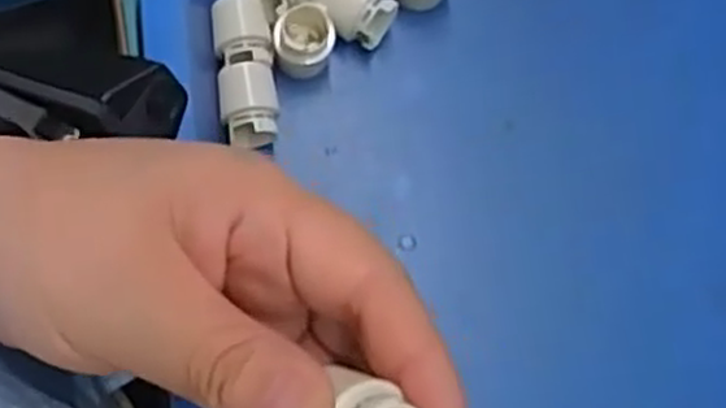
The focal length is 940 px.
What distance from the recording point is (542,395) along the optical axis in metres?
0.360

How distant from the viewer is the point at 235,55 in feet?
1.099

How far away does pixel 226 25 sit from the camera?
338 millimetres

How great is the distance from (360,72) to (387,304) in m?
0.173

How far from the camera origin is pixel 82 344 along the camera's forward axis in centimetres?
19.8

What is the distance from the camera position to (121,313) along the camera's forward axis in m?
0.195

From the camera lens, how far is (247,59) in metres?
0.336

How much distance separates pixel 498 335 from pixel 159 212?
191 mm

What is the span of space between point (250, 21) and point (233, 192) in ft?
0.483

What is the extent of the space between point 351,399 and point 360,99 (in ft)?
0.607

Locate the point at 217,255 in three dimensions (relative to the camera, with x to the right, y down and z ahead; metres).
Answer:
(-0.032, 0.011, 0.205)

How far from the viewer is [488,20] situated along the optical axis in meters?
0.371

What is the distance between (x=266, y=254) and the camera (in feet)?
0.674

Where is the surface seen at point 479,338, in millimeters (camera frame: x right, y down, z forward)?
(41, 49, 362)

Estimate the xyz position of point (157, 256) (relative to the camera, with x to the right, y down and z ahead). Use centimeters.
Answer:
(-4.5, 1.1, 20.1)

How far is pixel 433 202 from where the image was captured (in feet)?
1.191
